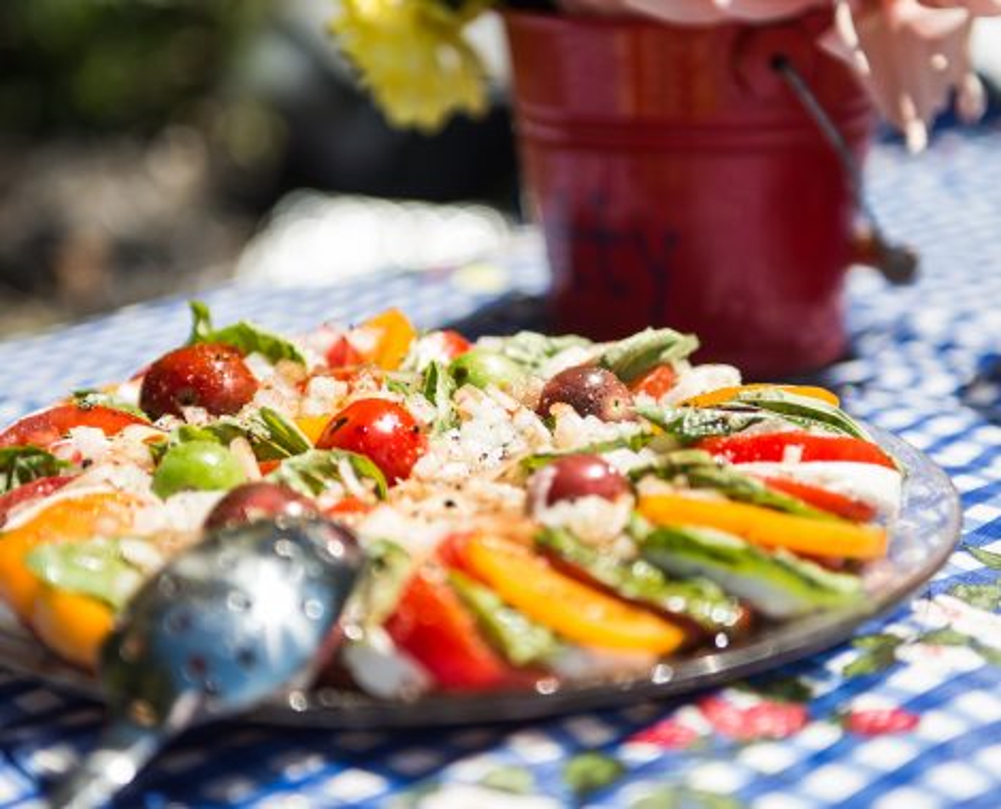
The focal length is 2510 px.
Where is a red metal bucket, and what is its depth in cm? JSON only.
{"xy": [688, 184], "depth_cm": 93.8}
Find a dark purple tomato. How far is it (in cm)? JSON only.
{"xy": [197, 382], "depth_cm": 78.5}
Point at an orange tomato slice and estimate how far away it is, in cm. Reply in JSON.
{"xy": [767, 526], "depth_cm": 66.6}
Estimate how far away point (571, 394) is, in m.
0.754
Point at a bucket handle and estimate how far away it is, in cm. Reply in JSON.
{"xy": [870, 226], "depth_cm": 97.9}
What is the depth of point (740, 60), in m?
0.910
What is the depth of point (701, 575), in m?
0.653
